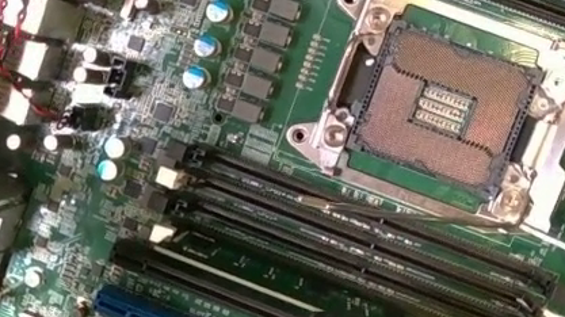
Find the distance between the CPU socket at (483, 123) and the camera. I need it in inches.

Seen from the camera, the CPU socket at (483, 123) lies at a depth of 7.9 in.

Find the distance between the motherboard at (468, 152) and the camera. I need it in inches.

Seen from the camera, the motherboard at (468, 152) lies at a depth of 7.9 in.

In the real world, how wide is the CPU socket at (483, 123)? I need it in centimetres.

For the CPU socket at (483, 123), the width is 8.5 cm.

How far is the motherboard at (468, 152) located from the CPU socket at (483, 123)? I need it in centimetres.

Measured in 3D, the distance from the motherboard at (468, 152) to the CPU socket at (483, 123) is 1.2 cm.

